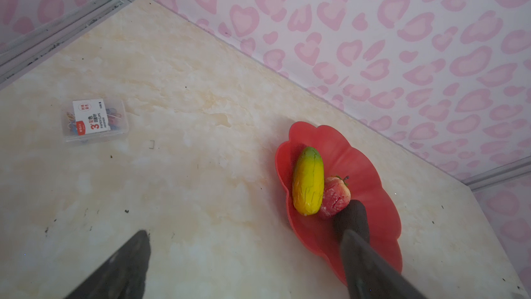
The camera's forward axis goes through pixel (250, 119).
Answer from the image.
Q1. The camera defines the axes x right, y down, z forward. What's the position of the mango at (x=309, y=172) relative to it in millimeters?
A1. (103, 77, 339)

